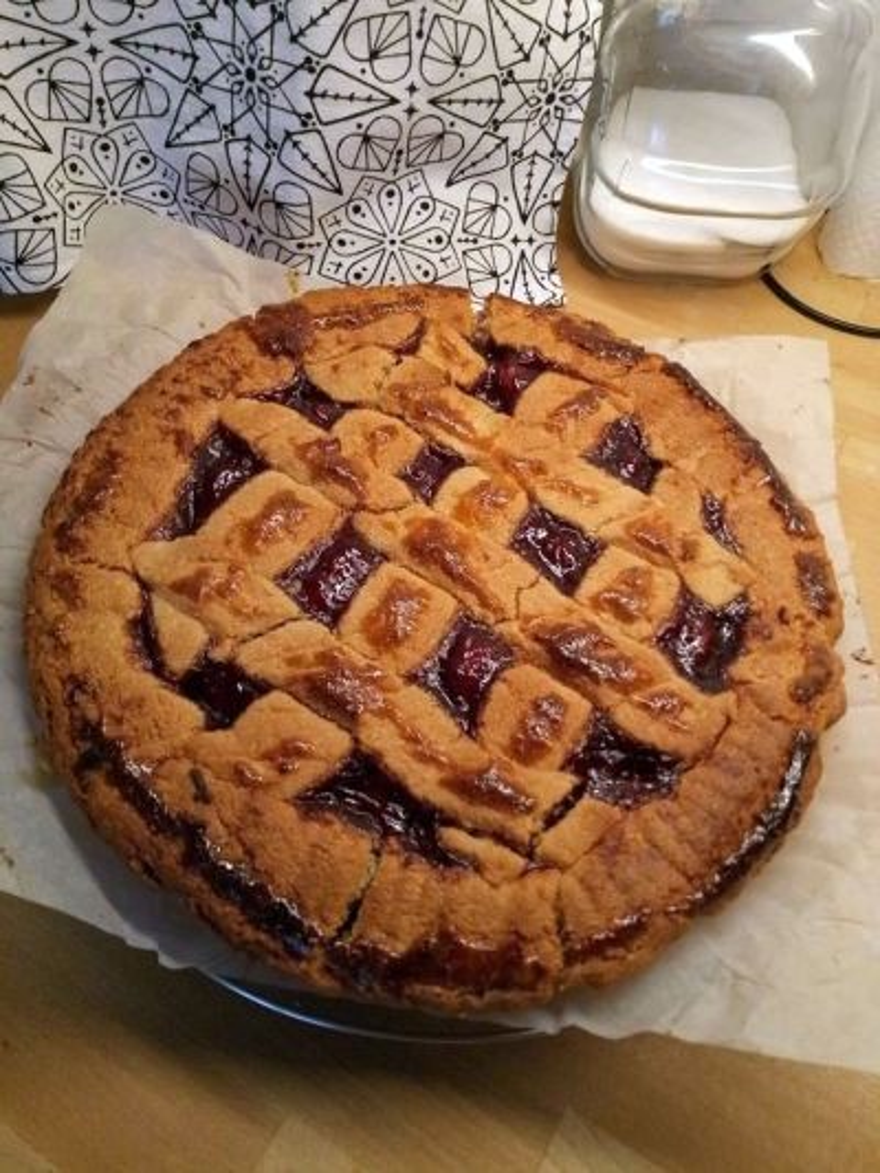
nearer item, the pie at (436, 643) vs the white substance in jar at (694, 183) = The pie.
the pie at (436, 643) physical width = 26.0 centimetres.
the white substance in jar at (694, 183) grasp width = 9.6 centimetres.
